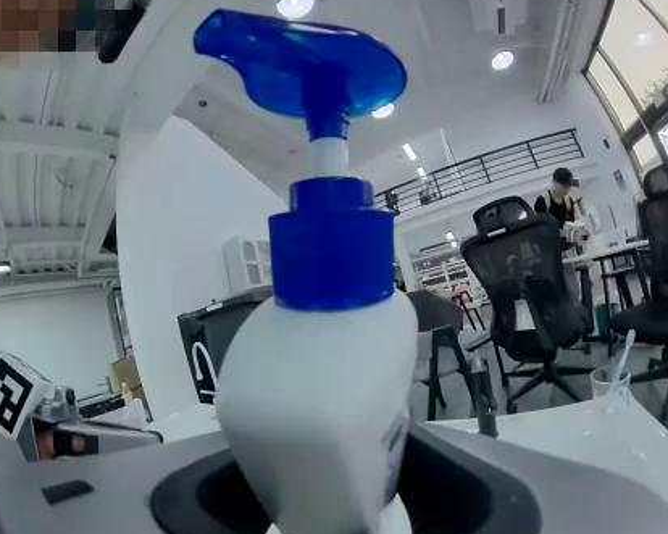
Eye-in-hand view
Estimate, in the real 3D scene, the distance from pixel (434, 334) to pixel (208, 120). -> 6.46 m
So how far away from us is pixel (247, 279) in this picture? -> 2.69 m
What depth does the camera see pixel (484, 197) at? -> 5.05 m
what is distance between pixel (265, 276) and pixel (484, 197) -> 5.09 m
